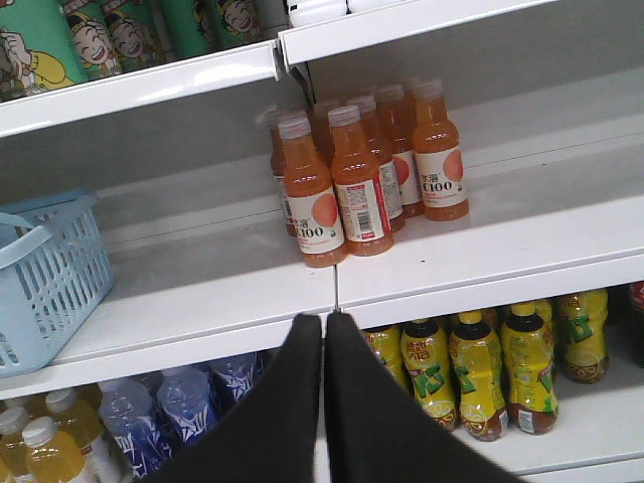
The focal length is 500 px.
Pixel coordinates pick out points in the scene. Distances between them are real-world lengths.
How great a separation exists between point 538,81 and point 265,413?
33.59 inches

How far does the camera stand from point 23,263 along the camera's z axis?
0.56 meters

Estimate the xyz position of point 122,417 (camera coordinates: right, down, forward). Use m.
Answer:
(-0.280, 0.269, 0.709)

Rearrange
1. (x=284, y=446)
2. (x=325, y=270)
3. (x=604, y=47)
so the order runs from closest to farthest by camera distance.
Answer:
(x=284, y=446) → (x=325, y=270) → (x=604, y=47)

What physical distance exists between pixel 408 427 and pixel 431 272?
0.54 metres

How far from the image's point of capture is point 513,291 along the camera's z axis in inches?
21.75

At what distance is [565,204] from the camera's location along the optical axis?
0.68 m

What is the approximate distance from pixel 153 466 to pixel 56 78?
0.56 metres

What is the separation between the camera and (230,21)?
70.9 cm

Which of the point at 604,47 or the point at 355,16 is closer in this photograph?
the point at 355,16

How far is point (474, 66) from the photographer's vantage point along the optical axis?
801 millimetres

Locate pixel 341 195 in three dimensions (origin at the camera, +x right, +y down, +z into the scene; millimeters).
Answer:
(27, -41, 648)

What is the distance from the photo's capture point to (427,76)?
2.669 feet

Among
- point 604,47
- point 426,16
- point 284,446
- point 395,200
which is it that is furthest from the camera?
point 604,47

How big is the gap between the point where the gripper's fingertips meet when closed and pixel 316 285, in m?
0.51

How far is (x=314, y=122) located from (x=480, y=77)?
1.035 feet

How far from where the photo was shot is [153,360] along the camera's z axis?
592mm

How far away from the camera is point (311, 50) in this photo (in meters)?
0.46

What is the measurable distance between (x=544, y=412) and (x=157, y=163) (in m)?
0.72

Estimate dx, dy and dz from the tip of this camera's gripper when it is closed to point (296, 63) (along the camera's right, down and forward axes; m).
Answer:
(-0.023, -0.181, 0.342)

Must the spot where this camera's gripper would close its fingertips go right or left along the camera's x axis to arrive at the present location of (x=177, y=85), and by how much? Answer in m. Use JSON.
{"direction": "left", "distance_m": 0.135}

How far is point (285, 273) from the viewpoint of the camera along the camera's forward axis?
686mm

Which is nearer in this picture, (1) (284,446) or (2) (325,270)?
(1) (284,446)

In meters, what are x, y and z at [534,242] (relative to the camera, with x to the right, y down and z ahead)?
(0.258, 0.018, 0.605)

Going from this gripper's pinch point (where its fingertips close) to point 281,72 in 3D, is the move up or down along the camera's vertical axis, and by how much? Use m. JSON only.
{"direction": "up", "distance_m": 0.176}

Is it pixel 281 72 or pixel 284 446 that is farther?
pixel 281 72

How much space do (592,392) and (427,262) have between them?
1.186ft
